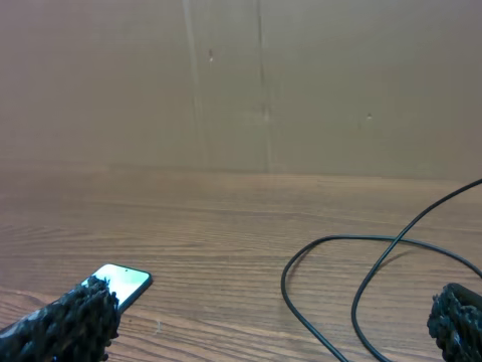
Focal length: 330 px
> How much more forward travel do the fingers need to be level with the phone?
21.8 cm
> Which way should I jog the tool to line it up with the phone, left or right?
left
